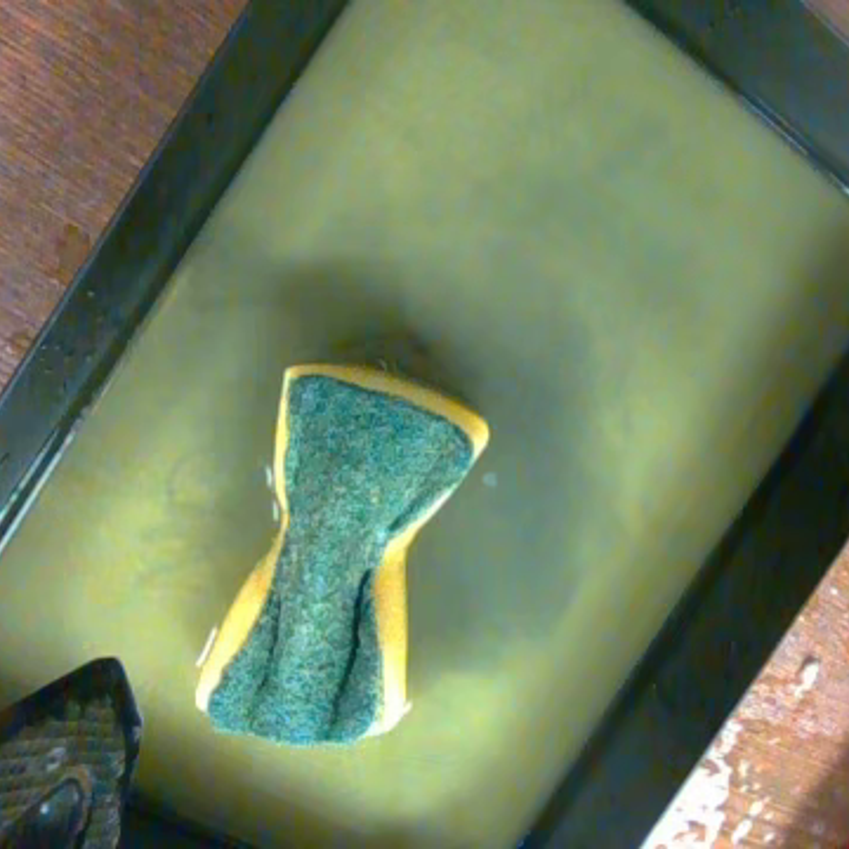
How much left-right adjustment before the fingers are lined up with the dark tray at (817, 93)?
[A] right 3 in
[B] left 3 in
[A]
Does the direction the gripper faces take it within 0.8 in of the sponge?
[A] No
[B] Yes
[A]
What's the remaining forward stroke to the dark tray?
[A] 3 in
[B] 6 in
[B]
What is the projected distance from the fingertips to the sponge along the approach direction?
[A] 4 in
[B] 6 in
[A]
